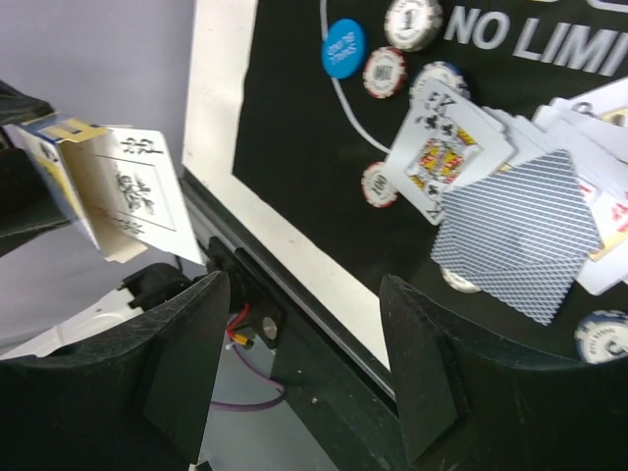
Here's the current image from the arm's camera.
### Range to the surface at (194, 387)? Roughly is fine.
11 centimetres

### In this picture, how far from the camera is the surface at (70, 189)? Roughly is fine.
19 centimetres

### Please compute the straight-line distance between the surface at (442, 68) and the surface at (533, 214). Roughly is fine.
12 centimetres

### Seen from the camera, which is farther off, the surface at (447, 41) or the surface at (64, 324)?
the surface at (64, 324)

